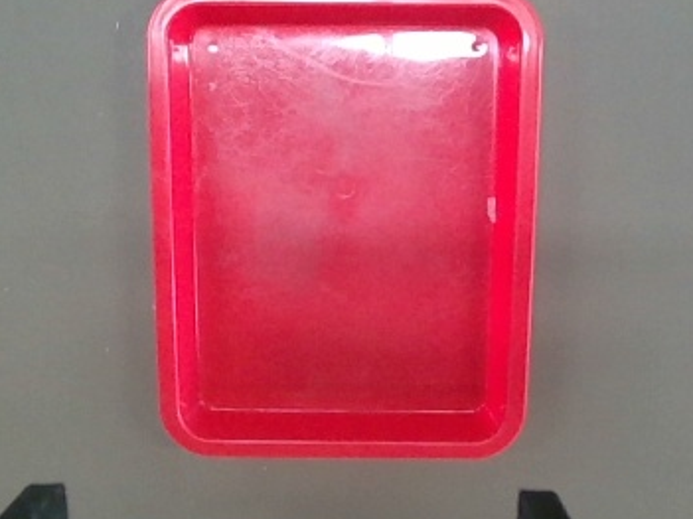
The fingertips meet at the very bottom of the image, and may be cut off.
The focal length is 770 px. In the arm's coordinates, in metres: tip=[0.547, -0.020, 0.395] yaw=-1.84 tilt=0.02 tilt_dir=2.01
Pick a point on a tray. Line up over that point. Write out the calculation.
Tray: at (348, 127)
Spot straight below the gripper: (340, 238)
Offset right in the image ≈ 0.007 m
Offset up in the image ≈ 0.081 m
Image right, in the arm's axes = (cos(yaw), sin(yaw)) = (cos(-1.84), sin(-1.84)) = (-0.266, -0.964)
Image up, in the arm's axes = (-sin(yaw), cos(yaw)) = (0.964, -0.266)
Move = offset right × image right + offset up × image up = 0.007 × (-0.266, -0.964) + 0.081 × (0.964, -0.266) = (0.076, -0.028) m
Target = tip + move = (0.547, -0.020) + (0.076, -0.028) = (0.623, -0.048) m
Distance to move = √(0.076² + (-0.028)²) = 0.081 m
Lined up to begin with (within 0.02 m)? 0.081 ≥ 0.02, so no
